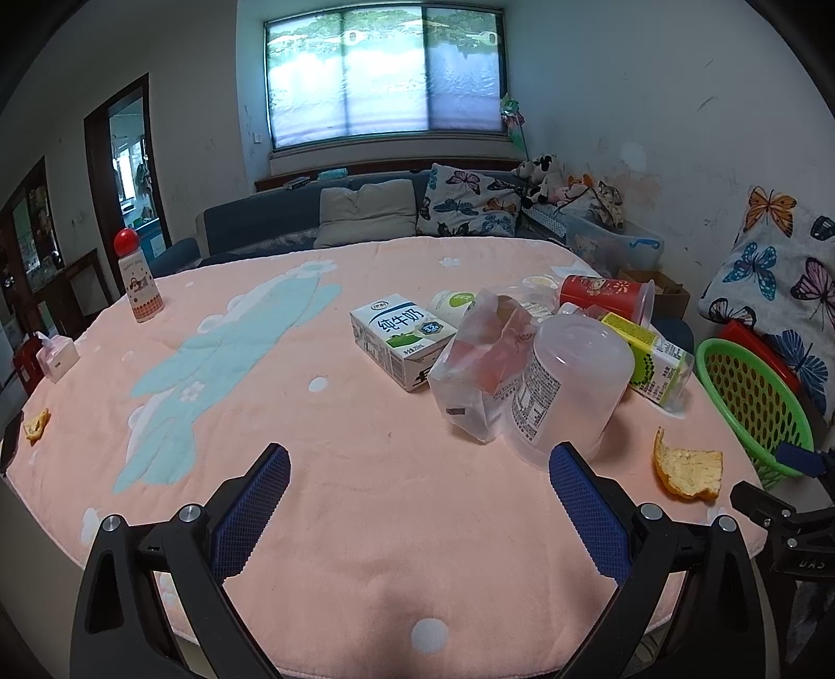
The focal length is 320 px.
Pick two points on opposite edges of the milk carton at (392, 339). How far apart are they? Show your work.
True span ≈ 7.6 cm
Edge pixels: (378, 363), (414, 303)
Span in the image = sqrt((414 - 378)^2 + (363 - 303)^2) = 70 px
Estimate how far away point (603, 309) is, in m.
0.310
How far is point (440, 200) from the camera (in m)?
1.759
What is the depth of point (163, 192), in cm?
164.4
